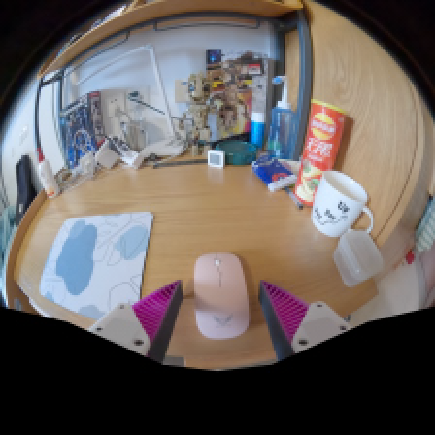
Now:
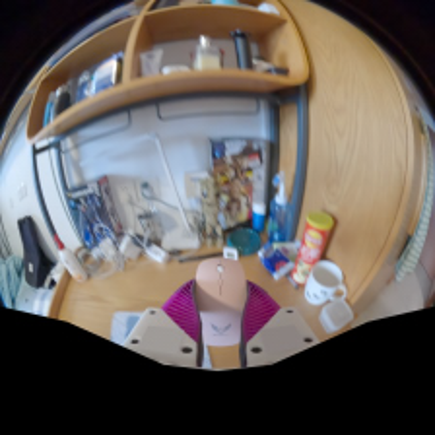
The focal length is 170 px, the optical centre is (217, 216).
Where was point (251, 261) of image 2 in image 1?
[242, 171]
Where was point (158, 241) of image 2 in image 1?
[138, 149]
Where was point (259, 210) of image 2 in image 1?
[258, 119]
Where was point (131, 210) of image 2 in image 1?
[117, 121]
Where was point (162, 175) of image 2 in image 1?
[153, 84]
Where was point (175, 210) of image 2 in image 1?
[162, 117]
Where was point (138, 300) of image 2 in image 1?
[94, 203]
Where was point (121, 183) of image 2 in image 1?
[111, 96]
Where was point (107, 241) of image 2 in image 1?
[88, 155]
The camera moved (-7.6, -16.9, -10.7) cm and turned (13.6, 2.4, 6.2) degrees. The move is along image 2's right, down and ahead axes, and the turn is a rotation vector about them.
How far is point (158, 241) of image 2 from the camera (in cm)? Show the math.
Same point in image 1: (138, 149)
Lens distortion: too large to triangulate
Depth by eye: about 64.3 cm
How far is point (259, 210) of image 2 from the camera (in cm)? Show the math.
Same point in image 1: (258, 119)
Lens distortion: too large to triangulate
Depth by eye: about 61.2 cm
